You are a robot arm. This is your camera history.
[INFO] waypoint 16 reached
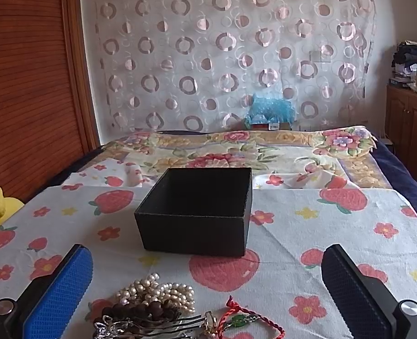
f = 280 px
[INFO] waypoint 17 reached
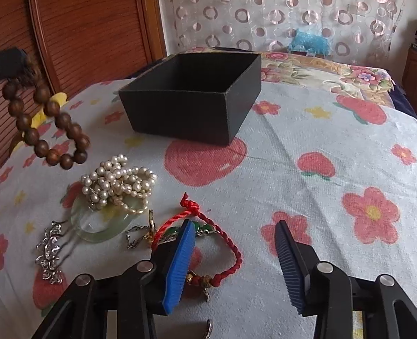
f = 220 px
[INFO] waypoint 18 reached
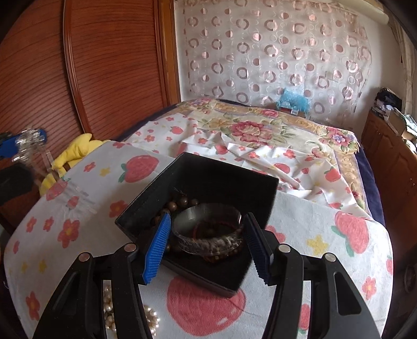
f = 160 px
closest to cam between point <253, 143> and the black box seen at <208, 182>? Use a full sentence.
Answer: Comparing how far point <253, 143> and the black box seen at <208, 182> are from the camera, the nearer is the black box seen at <208, 182>.
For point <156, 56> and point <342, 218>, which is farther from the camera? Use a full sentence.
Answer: When point <156, 56> and point <342, 218> are compared by camera distance, the farther is point <156, 56>.
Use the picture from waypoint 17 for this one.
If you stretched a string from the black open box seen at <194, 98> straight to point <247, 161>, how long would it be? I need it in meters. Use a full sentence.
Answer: distance from the black open box seen at <194, 98> to point <247, 161> is roughly 0.07m
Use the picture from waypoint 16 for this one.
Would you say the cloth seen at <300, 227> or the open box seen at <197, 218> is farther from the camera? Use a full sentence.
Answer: Measured from the camera, the farther of the cloth seen at <300, 227> and the open box seen at <197, 218> is the cloth.
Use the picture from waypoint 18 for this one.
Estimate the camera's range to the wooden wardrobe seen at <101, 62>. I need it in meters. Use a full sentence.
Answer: The distance from the camera to the wooden wardrobe seen at <101, 62> is 0.62m.
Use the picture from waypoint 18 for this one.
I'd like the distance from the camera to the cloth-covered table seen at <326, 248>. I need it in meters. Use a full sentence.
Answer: The cloth-covered table seen at <326, 248> is at a depth of 0.15m.
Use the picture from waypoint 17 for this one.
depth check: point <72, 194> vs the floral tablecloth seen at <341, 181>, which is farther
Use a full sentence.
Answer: Ranking point <72, 194> and the floral tablecloth seen at <341, 181> by depth, the farther comes out as point <72, 194>.
